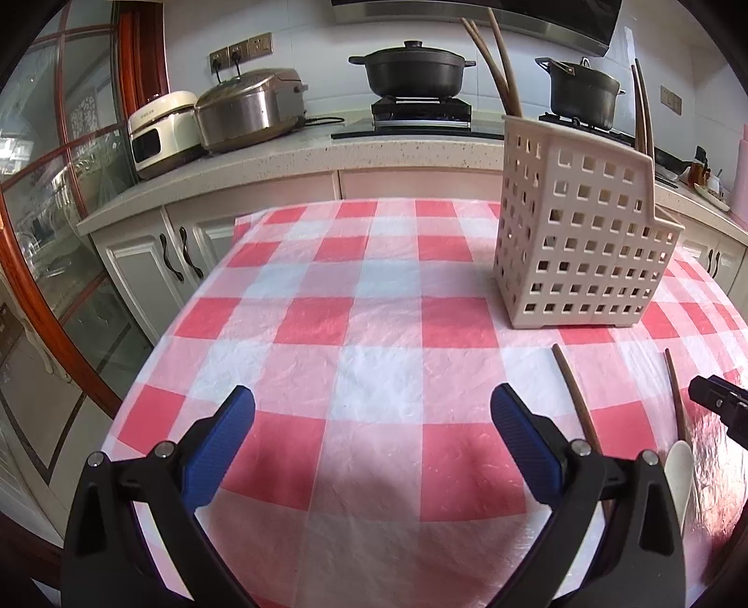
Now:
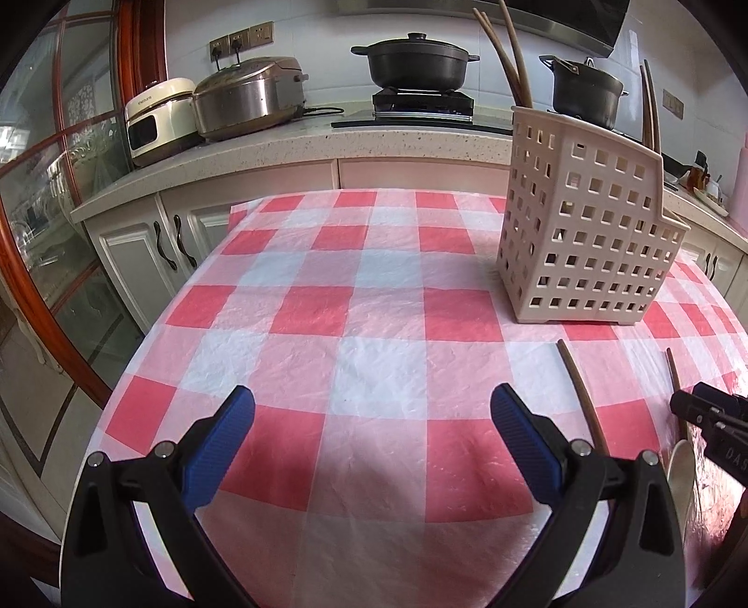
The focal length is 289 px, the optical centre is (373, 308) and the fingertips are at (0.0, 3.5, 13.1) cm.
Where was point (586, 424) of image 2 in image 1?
[580, 427]
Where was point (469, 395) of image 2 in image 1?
[464, 400]
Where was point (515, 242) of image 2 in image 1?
[509, 250]
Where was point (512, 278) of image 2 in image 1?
[507, 284]
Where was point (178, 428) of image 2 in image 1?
[181, 431]
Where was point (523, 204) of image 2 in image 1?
[515, 212]
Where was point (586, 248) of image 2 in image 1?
[578, 254]
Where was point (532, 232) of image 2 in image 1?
[524, 240]
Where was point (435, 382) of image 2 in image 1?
[432, 387]
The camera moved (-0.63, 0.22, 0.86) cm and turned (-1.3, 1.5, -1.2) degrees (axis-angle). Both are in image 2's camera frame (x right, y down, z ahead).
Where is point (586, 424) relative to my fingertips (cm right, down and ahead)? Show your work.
In image 1: (580, 427)
Lens distortion: too large to triangulate
Depth by eye ≈ 13.1 cm
Right of the camera ≈ 13.2 cm
Down from the camera ≈ 7.2 cm
From the fingertips = (right, down, depth) − fingertips = (13.2, 7.2, 13.1) − (0.0, 3.5, 13.1) = (13.2, 3.7, 0.0) cm
Would closing now pinch that exact spot? no
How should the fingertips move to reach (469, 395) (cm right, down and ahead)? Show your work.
In image 1: (464, 400)
Lens distortion: small
With the camera's turn undone = (464, 400) rotated by (1.3, -1.5, 1.2) degrees = (453, 394)
Disparity in x = 453 − 469 = -16 px
Pixels from centre = 453 − 373 = 80 px
Depth = (focal length × move right − pixels from centre × move ahead) ÷ disparity = (289 × (-0.63) − 80 × 0.86) ÷ (-16) = (-182.07 − 68.8) ÷ (-16) = -250.87 ÷ (-16) = 15.7 cm
Right of the camera ≈ 5.6 cm
Down from the camera ≈ 5.1 cm
From the fingertips = (right, down, depth) − fingertips = (5.6, 5.1, 15.7) − (0.0, 3.5, 13.1) = (5.6, 1.6, 2.6) cm
Would closing now pinch that exact spot? no
